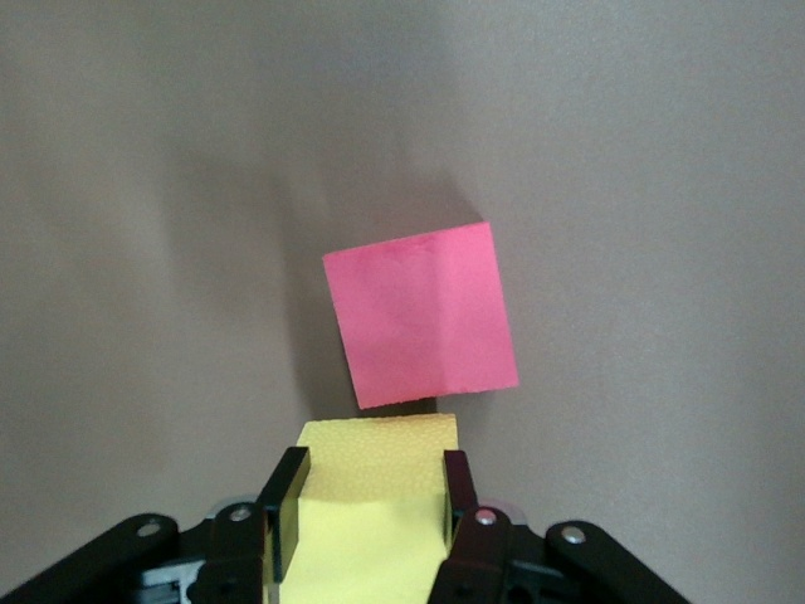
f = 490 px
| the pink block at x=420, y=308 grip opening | 6.0 centimetres. |
